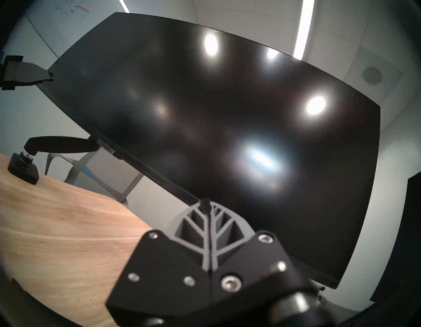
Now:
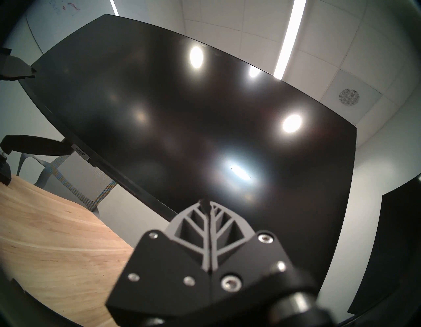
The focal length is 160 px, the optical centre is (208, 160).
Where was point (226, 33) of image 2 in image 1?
[239, 16]
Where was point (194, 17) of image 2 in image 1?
[205, 4]
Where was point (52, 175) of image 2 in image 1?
[81, 171]
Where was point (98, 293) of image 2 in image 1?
hidden
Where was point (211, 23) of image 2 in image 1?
[223, 8]
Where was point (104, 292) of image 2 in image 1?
hidden
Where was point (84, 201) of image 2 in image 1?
[113, 194]
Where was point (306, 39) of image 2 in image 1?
[323, 18]
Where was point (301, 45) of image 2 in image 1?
[318, 23]
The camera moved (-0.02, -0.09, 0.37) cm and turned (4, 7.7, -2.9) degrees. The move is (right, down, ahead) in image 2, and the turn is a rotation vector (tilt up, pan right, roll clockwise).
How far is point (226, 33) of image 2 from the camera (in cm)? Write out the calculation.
In image 1: (239, 16)
Lens distortion: too large to triangulate
Estimated depth ≈ 194.7 cm
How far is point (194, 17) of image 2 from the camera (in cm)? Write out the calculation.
In image 1: (205, 4)
Lens distortion: too large to triangulate
Estimated depth ≈ 198.0 cm
